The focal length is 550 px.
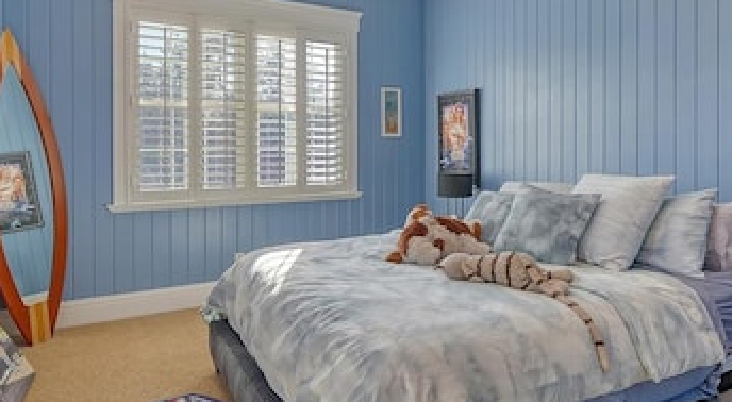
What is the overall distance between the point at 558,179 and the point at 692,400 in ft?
6.36

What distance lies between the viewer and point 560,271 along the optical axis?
2.22m

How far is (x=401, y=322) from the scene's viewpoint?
1746 mm

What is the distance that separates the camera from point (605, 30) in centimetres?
324

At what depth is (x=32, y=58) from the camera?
3.83 m

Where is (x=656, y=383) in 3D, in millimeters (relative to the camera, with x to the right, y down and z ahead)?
(1013, 629, 1886)

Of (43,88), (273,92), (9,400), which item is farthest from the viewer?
(273,92)

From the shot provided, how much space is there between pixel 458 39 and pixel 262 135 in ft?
6.13

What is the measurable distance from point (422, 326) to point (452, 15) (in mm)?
3722

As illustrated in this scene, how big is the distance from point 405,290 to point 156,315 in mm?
2723

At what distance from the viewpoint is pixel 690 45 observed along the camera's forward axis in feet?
8.98

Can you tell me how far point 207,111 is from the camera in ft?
14.2

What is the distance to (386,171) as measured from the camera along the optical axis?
16.8 ft

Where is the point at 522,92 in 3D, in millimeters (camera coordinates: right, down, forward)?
(1198, -825, 3999)

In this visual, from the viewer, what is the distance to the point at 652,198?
8.22 ft

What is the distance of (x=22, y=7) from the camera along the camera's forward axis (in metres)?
3.77

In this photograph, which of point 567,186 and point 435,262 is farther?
point 567,186

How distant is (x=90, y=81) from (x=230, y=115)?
37.8 inches

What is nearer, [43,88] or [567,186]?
[567,186]

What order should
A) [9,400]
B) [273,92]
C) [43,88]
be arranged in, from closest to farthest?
[9,400]
[43,88]
[273,92]

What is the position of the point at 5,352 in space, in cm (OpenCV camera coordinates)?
(-171, 70, 301)

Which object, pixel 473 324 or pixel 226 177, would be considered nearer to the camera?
pixel 473 324

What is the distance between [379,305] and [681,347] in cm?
109
